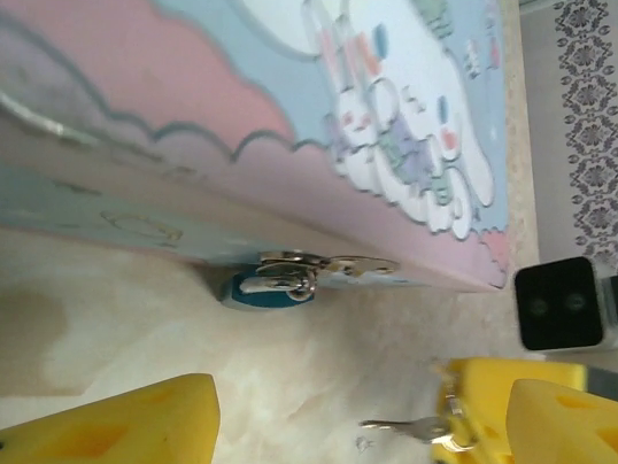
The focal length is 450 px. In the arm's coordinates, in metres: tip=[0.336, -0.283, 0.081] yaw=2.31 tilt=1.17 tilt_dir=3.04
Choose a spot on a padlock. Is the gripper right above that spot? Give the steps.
Padlock: at (269, 287)
Going straight down, the gripper lands at: (156, 379)
Gap right in the picture ≈ 0.006 m
Gap up in the picture ≈ 0.026 m
Picture right, in the arm's axes = (cos(yaw), sin(yaw)) = (cos(2.31), sin(2.31)) = (-0.674, 0.739)
Picture up, in the arm's axes = (-sin(yaw), cos(yaw)) = (-0.739, -0.674)
Move = gap right × picture right + gap up × picture up = 0.006 × (-0.674, 0.739) + 0.026 × (-0.739, -0.674) = (-0.023, -0.013) m
New position = tip + move = (0.336, -0.283) + (-0.023, -0.013) = (0.313, -0.296) m
Distance to move = √((-0.023)² + (-0.013)²) = 0.026 m
Lined up (within 0.02 m)? 0.026 ≥ 0.02, so no
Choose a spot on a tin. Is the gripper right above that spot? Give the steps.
Tin: at (345, 93)
Going straight down, the gripper lands at: (156, 379)
Gap right in the picture ≈ -0.021 m (measured in the arm's xy plane; from this camera angle, the point appears right of the landing spot)
Gap up in the picture ≈ 0.057 m
Picture right, in the arm's axes = (cos(yaw), sin(yaw)) = (cos(2.31), sin(2.31)) = (-0.674, 0.739)
Picture up, in the arm's axes = (-sin(yaw), cos(yaw)) = (-0.739, -0.674)
Move = gap right × picture right + gap up × picture up = -0.021 × (-0.674, 0.739) + 0.057 × (-0.739, -0.674) = (-0.028, -0.054) m
New position = tip + move = (0.336, -0.283) + (-0.028, -0.054) = (0.308, -0.337) m
Distance to move = √((-0.028)² + (-0.054)²) = 0.061 m
Lined up (within 0.02 m)? 0.061 ≥ 0.02, so no
